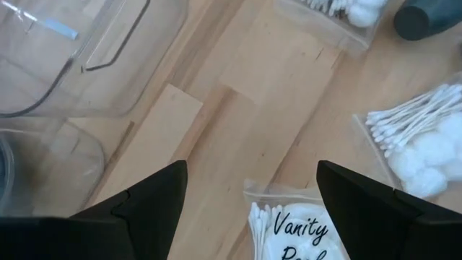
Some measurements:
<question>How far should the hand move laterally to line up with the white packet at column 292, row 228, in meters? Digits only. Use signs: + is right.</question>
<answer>+0.039</answer>
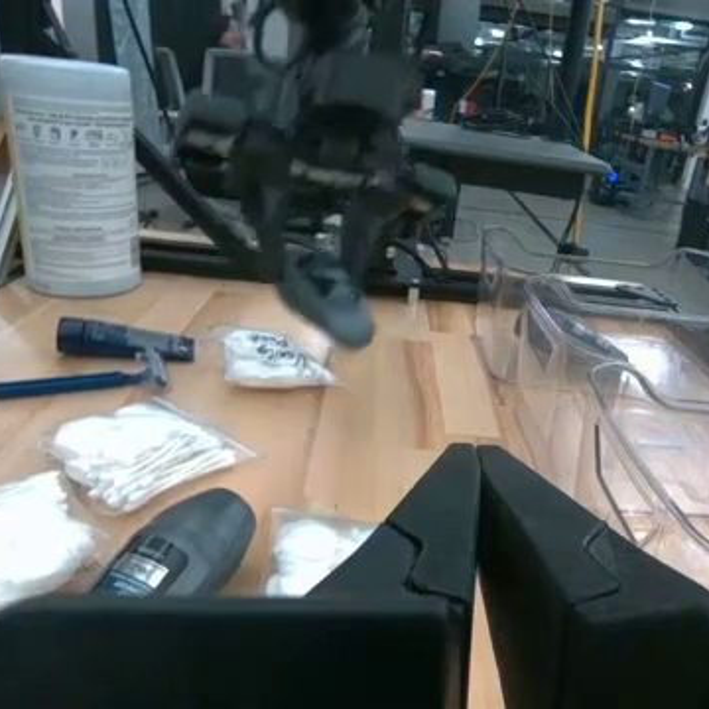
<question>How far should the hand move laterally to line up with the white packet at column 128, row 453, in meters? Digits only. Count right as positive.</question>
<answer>-0.179</answer>
